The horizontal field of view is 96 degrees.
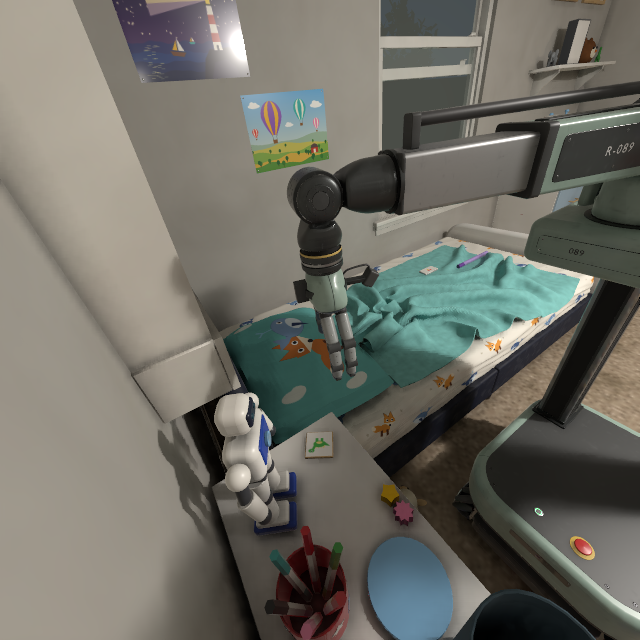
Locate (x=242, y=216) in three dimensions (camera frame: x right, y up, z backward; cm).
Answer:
(-38.7, 51.7, -144.2)

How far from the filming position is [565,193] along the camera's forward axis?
2.23 meters

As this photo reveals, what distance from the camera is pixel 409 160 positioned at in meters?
0.34

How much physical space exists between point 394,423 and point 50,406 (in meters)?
0.96

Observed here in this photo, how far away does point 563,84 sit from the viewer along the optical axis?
240.4cm

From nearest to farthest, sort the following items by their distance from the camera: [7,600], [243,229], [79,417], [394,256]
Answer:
[7,600] < [79,417] < [243,229] < [394,256]

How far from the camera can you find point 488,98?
201.0cm

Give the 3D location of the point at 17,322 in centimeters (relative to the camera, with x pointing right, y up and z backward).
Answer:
(-20.9, -0.2, -19.9)

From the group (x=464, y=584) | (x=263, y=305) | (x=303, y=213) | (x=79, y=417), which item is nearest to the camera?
(x=79, y=417)

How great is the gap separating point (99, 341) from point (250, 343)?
84.7 centimetres

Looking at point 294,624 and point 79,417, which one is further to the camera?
point 294,624

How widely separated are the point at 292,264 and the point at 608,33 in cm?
328.8

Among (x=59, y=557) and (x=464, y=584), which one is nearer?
(x=59, y=557)

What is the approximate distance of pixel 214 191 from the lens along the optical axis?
132.6 centimetres

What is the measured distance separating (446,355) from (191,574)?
111.0cm

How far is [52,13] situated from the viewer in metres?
0.26

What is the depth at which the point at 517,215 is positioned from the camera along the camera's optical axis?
2.49 m

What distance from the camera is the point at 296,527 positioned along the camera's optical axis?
0.50 metres

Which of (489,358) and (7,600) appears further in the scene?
(489,358)

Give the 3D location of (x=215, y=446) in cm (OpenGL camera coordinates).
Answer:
(-45.7, -55.3, -126.2)

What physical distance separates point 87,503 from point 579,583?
101.4 cm

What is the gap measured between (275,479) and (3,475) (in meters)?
0.45

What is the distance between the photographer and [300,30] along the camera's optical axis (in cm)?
124.2
